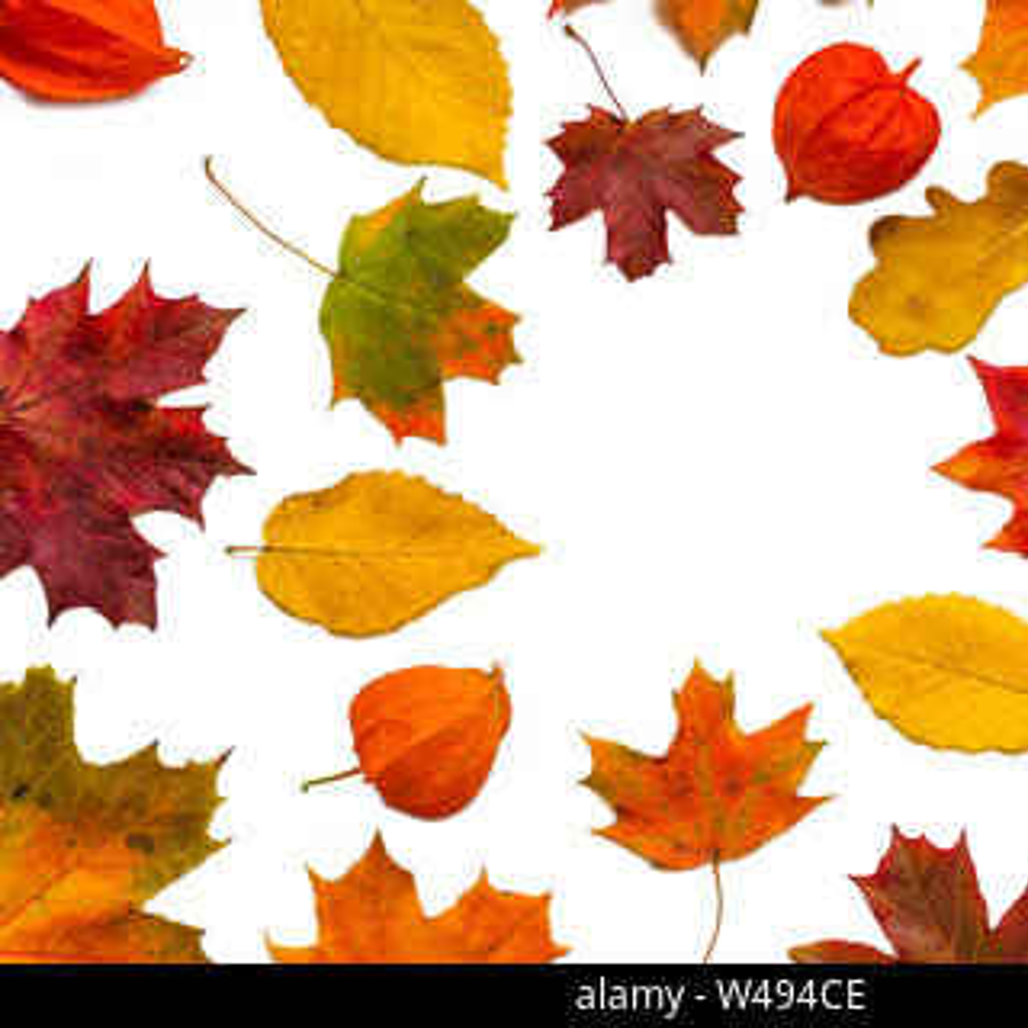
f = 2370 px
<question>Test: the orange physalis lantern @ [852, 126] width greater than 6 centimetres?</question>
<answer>no</answer>
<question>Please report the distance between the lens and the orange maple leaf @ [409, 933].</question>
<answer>approx. 67.6 centimetres</answer>
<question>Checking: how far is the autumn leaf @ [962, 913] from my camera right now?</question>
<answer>approx. 67.5 centimetres</answer>
